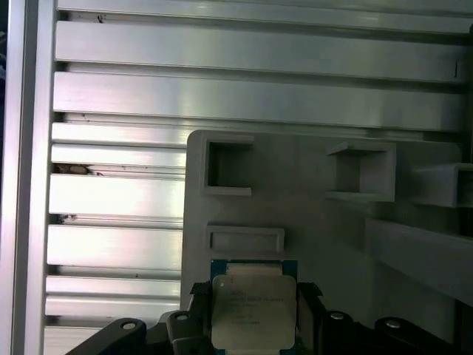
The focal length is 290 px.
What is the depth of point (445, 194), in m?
0.195
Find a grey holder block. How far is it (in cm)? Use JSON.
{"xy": [365, 164], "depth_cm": 21.6}
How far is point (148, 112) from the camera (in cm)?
22.7
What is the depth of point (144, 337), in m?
0.099
